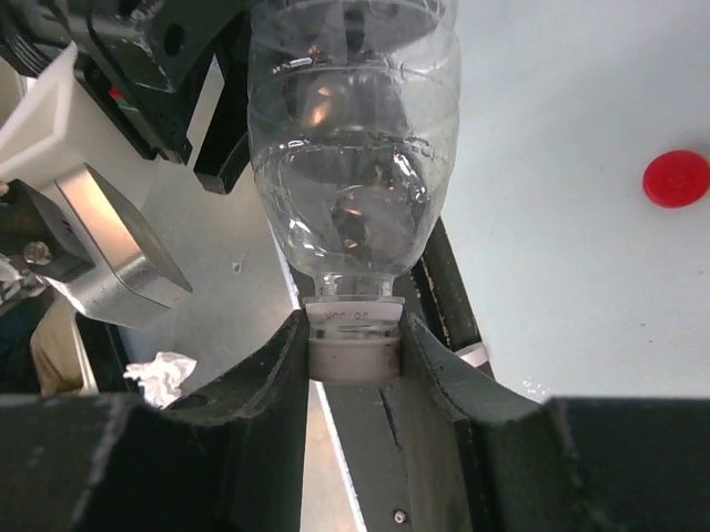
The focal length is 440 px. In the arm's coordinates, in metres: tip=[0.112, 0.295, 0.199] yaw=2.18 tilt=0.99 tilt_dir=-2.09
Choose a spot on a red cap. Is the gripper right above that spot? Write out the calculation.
Red cap: at (677, 177)
Spot straight below the gripper: (502, 286)
Gap right in the picture ≈ 0.100 m
Gap up in the picture ≈ 0.064 m
Picture right, in the arm's axes = (cos(yaw), sin(yaw)) = (cos(2.18), sin(2.18)) = (-0.572, 0.820)
Picture up, in the arm's axes = (-sin(yaw), cos(yaw)) = (-0.820, -0.572)
Move = gap right × picture right + gap up × picture up = 0.100 × (-0.572, 0.820) + 0.064 × (-0.820, -0.572) = (-0.110, 0.045) m
Goal = tip + move = (0.112, 0.295) + (-0.110, 0.045) = (0.002, 0.340) m
Distance to move = √((-0.110)² + 0.045²) = 0.119 m
Lined up (within 0.02 m)? 0.119 ≥ 0.02, so no
